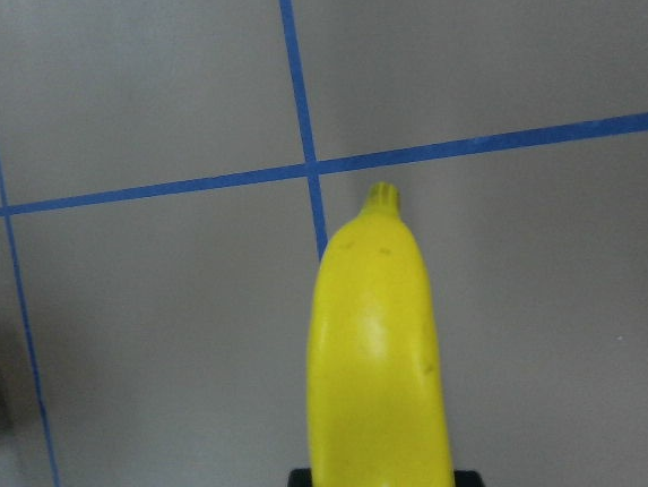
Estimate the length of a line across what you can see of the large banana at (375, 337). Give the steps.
Actual span: about 3.5 cm
Edges: (308, 343), (434, 332)
Span in the image = sqrt((434 - 308)^2 + (343 - 332)^2) = 126 px
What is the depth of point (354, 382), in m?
0.131
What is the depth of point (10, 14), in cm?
53.3
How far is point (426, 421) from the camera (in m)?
0.129
